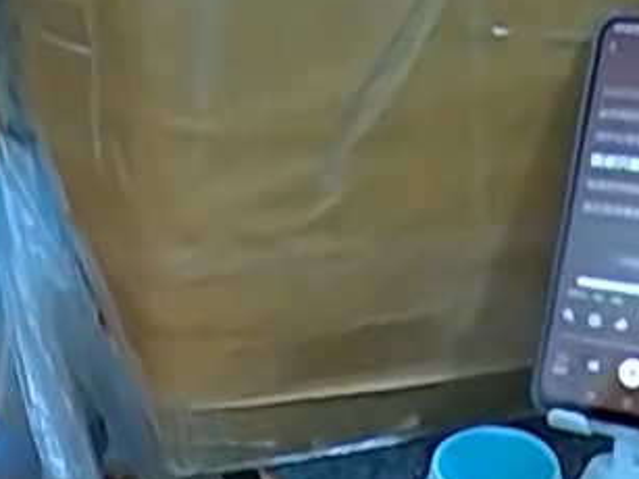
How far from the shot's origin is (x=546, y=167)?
1.677 feet

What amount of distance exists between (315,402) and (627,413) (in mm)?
152

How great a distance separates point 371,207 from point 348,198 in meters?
0.012

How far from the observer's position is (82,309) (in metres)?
0.667

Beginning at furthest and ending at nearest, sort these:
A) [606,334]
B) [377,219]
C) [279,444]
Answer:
[279,444], [377,219], [606,334]

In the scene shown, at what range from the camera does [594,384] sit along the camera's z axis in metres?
0.457

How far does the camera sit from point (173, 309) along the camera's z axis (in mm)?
513

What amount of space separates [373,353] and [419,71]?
13.3 centimetres

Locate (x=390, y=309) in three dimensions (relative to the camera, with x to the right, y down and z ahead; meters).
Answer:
(0.032, 0.031, 0.528)

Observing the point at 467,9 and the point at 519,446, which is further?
the point at 519,446

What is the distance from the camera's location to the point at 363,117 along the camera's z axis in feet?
1.561

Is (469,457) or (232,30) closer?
(232,30)

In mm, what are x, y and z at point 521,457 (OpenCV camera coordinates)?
(90, 97, 524)

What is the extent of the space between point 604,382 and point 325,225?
0.130 m

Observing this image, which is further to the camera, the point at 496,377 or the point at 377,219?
the point at 496,377

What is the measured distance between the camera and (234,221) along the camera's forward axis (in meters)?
0.514

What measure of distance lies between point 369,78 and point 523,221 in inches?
4.07

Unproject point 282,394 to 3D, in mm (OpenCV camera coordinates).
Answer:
(-17, 71, 537)

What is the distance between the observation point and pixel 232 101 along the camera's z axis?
49.8 cm

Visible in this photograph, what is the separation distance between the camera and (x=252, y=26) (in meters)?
0.481

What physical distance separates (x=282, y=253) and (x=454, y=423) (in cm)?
12.9

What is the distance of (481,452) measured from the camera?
1.736 feet

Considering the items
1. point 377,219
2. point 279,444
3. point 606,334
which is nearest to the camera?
point 606,334
